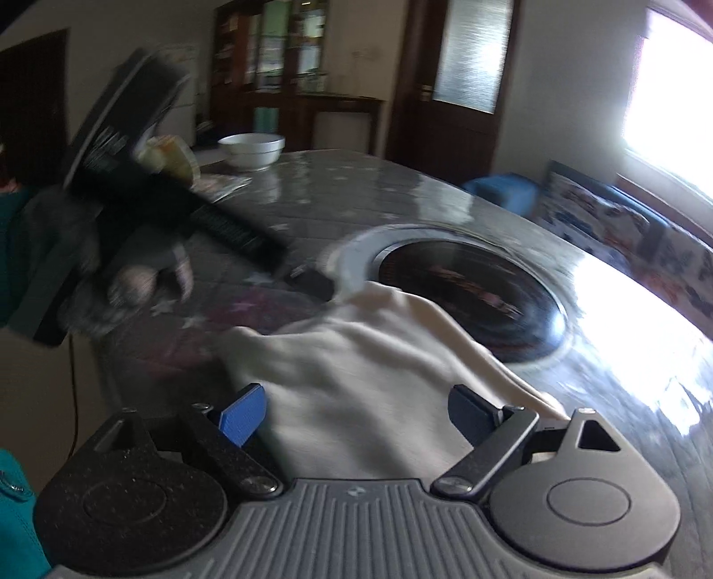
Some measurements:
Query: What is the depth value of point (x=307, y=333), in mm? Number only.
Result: 226
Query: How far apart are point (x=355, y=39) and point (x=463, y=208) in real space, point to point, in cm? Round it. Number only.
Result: 244
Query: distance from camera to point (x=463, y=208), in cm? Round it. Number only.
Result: 58
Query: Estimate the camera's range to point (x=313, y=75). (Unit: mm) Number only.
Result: 2168
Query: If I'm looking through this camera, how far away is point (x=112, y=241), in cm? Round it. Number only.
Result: 16
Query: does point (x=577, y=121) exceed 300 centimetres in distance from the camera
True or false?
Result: False.
